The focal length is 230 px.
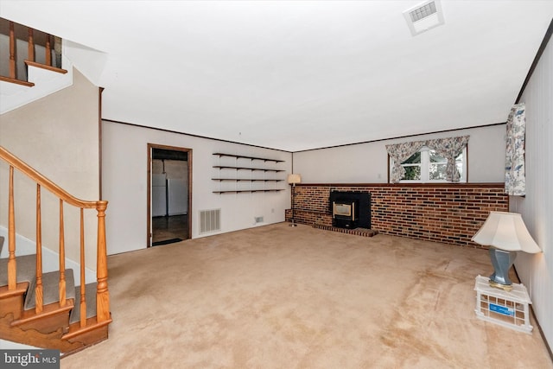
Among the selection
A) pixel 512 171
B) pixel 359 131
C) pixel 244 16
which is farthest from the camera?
pixel 359 131

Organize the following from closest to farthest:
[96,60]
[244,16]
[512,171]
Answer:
1. [244,16]
2. [96,60]
3. [512,171]

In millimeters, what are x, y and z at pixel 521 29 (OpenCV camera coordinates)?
(1809, -1142, 1706)

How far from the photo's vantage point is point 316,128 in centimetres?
464

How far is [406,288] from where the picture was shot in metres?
2.67

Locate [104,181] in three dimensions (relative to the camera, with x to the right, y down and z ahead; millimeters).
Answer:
(-2932, -59, 3930)

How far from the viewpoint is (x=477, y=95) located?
9.84 ft

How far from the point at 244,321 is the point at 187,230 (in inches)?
136

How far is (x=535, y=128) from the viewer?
2.15 m

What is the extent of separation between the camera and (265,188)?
683cm

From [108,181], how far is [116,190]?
200 millimetres

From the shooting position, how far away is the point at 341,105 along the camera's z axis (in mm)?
3326

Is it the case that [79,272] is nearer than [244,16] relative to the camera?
No

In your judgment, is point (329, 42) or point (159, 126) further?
point (159, 126)

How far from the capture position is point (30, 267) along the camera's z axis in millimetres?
1872

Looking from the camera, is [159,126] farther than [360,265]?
Yes

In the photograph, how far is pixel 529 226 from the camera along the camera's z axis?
238 cm

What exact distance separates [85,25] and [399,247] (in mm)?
5145

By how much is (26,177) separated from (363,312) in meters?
3.48

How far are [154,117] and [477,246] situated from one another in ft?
20.8

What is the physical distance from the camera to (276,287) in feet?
8.81

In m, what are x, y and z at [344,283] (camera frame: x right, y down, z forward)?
(0.82, 1.20, 2.78)

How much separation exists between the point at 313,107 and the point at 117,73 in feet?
7.88
